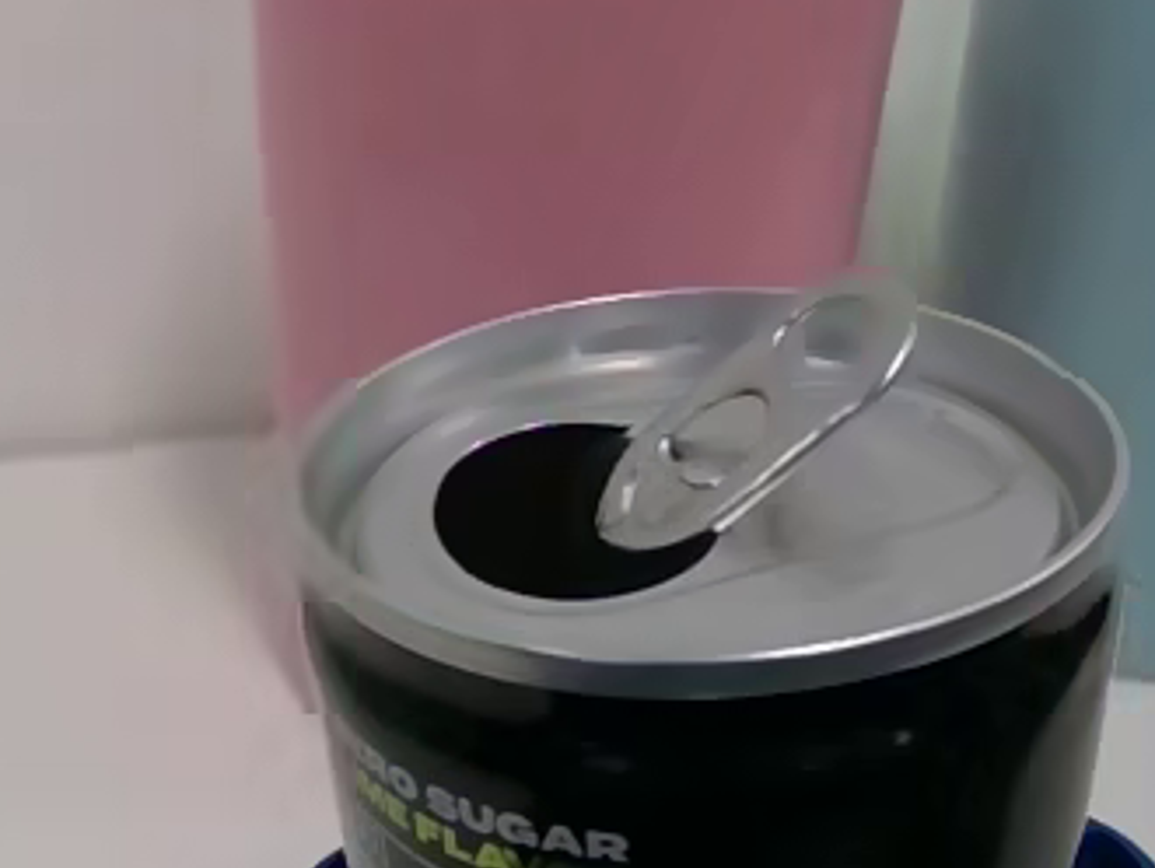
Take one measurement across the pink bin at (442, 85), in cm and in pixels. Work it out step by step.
Physical span ≈ 14.3 cm
Edge pixels: (264, 130), (880, 104)
Apparent span = √((880 - 264)² + (130 - 104)²) = 617 px
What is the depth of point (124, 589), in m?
0.436
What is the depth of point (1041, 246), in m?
0.405
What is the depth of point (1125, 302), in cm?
39.5
